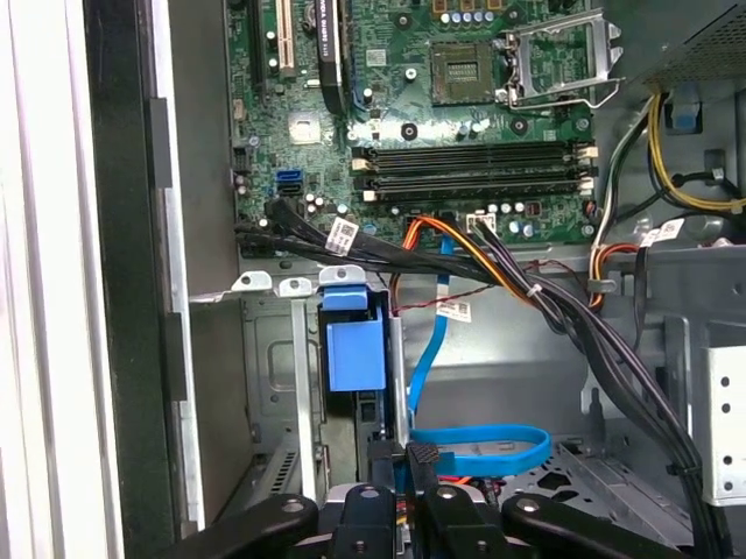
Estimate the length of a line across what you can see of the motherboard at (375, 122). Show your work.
Actual size ≈ 24.6 cm
Edges: (232, 122), (592, 122)
Size in pixels = 592 - 232 = 360 px
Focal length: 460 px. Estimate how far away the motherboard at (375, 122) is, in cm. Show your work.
Depth = focal length * actual size / size in pixels = 460 * 24.6 / 360 = 31.4 cm
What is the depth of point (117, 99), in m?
0.157
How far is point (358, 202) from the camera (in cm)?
31.5
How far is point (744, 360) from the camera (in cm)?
17.2
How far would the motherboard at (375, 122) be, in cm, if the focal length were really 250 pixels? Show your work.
Depth = focal length * actual size / size in pixels = 250 * 24.6 / 360 = 17.1 cm
